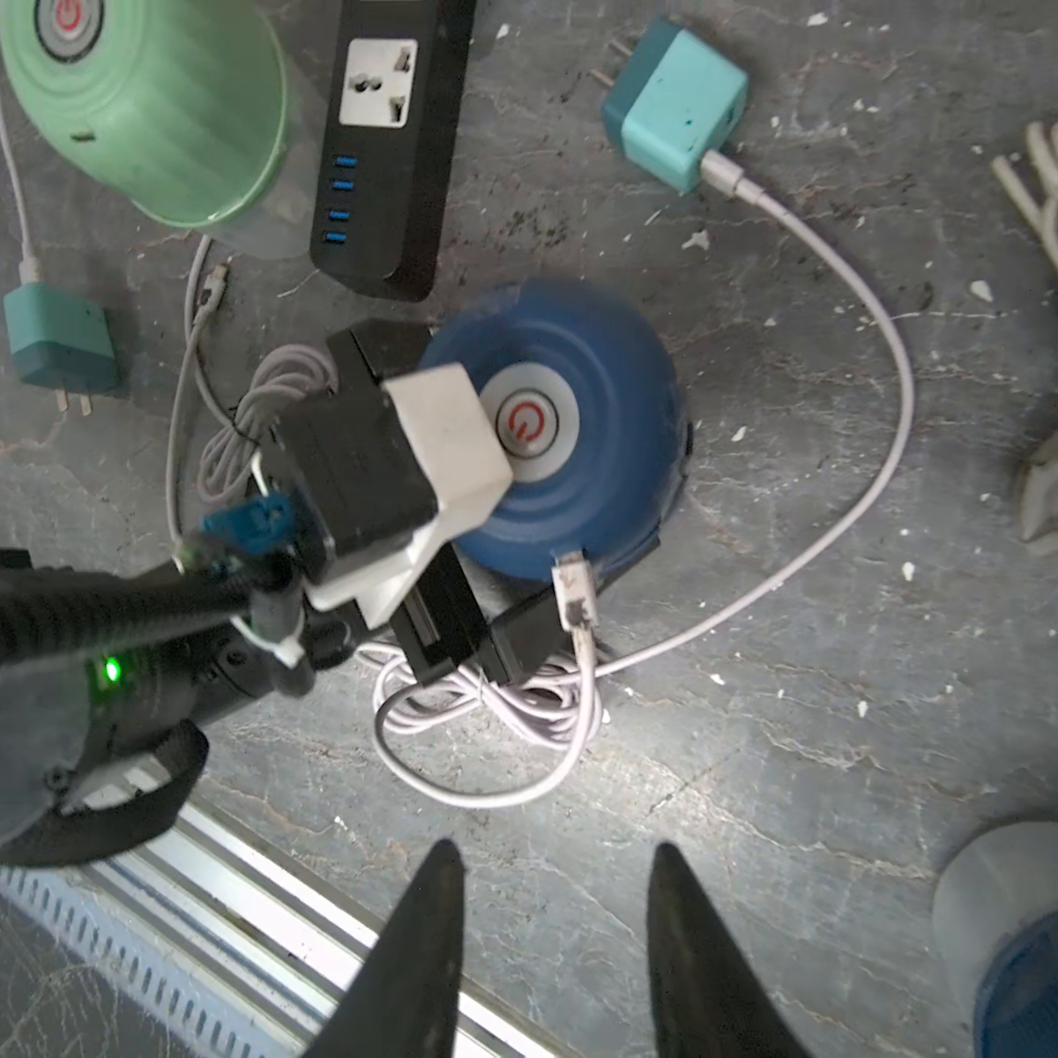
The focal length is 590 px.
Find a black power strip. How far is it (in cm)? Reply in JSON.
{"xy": [401, 60], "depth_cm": 26.1}
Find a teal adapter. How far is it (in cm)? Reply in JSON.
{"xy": [672, 112], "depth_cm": 23.2}
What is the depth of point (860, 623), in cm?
24.7
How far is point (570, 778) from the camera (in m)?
0.284
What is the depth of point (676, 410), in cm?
17.1
